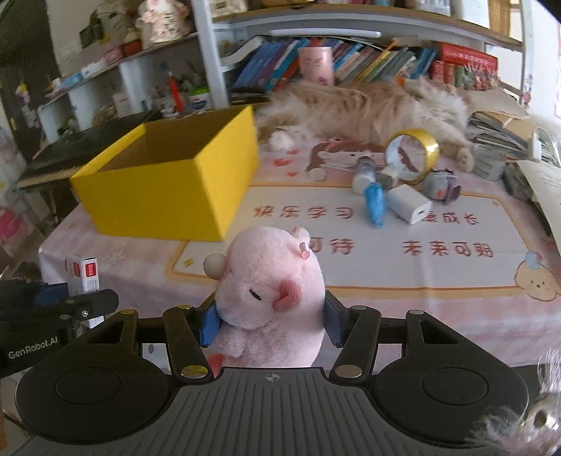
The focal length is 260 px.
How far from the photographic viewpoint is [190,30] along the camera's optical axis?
2.007 feet

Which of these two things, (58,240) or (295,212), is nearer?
(295,212)

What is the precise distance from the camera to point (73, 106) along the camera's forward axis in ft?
2.813

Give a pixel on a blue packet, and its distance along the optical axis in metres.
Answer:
[375,205], 0.308 metres

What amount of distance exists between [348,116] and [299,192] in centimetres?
23.5

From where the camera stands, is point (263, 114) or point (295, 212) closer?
point (295, 212)

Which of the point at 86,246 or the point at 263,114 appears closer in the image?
the point at 86,246

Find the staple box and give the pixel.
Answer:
(82, 275)

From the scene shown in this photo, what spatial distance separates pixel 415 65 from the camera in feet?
1.806

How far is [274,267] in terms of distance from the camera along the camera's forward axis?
0.358 feet

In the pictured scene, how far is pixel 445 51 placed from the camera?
0.495 metres

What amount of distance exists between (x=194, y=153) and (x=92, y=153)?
21.01 inches

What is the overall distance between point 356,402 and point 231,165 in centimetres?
33.1

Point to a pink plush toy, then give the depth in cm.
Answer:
(272, 291), 10.8 cm

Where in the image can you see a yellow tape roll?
(414, 154)

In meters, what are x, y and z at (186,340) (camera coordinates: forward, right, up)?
(0.071, -0.025, -0.032)

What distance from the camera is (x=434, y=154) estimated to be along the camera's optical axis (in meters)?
0.328

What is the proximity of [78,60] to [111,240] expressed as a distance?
1.312 metres

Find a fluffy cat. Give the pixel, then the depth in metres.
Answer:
(368,105), 0.462 metres

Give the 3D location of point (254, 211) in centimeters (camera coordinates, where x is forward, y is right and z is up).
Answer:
(36.8, -2.2, 3.1)

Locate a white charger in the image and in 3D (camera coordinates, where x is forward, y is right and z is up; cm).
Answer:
[409, 203], at (30.1, 17.7, 3.8)

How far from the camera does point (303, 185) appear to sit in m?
0.405

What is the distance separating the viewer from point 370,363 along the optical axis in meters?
0.059
